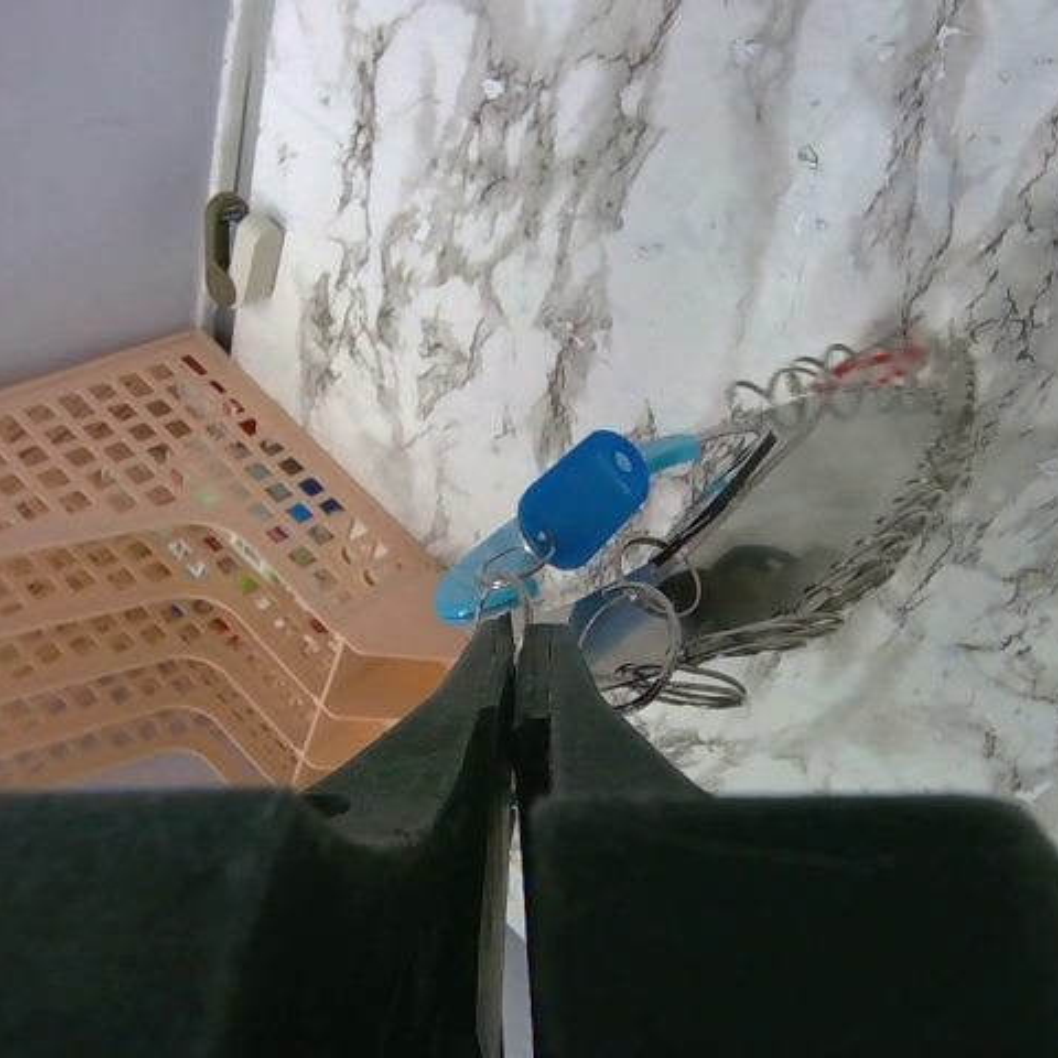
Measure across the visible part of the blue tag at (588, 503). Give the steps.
Physical span ≈ 1.9 cm
Endpoints: (553, 468), (617, 532)
Apparent span = √((617 − 553)² + (532 − 468)²) = 91 px
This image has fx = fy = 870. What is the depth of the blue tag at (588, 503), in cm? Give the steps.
Distance from the camera = focal length × physical span ÷ apparent span = 870 × 1.9 ÷ 91 = 18.2 cm
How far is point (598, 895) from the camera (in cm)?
3.2
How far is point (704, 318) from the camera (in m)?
0.375
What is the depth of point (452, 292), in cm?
45.5
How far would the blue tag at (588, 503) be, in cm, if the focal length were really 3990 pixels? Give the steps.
Distance from the camera = focal length × physical span ÷ apparent span = 3990 × 1.9 ÷ 91 = 83.3 cm
